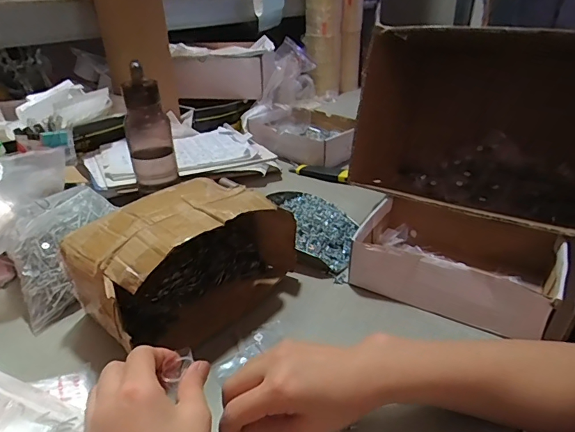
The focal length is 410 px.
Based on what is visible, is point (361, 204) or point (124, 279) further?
point (361, 204)

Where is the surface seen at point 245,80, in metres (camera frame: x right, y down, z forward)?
(-0.102, -0.327, 0.997)

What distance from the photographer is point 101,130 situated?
0.85 metres

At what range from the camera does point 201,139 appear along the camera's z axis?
0.92 meters

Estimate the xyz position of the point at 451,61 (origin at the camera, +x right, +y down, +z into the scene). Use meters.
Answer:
(0.274, -0.258, 0.692)

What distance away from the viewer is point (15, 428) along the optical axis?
1.123ft

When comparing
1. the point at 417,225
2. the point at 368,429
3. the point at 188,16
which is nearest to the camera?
the point at 368,429

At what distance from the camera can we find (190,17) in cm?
108.0

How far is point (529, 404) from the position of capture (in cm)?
33.1

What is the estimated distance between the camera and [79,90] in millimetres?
930

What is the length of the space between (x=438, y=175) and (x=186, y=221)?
1.533ft

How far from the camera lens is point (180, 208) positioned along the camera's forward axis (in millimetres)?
456

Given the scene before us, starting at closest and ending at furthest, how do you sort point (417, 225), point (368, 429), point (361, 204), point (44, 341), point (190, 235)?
point (368, 429) < point (190, 235) < point (44, 341) < point (417, 225) < point (361, 204)

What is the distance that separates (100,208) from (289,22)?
945mm

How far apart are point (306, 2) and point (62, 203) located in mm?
1032

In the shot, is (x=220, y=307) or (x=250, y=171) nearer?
(x=220, y=307)

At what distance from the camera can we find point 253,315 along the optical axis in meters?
0.50

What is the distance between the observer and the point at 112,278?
389mm

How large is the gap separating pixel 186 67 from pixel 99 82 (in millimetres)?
244

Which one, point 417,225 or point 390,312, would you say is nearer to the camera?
point 390,312

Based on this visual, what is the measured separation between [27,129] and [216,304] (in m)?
0.50

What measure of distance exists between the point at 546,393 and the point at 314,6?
122.3 centimetres

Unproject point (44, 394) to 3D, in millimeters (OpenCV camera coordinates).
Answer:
(-221, 161, 375)
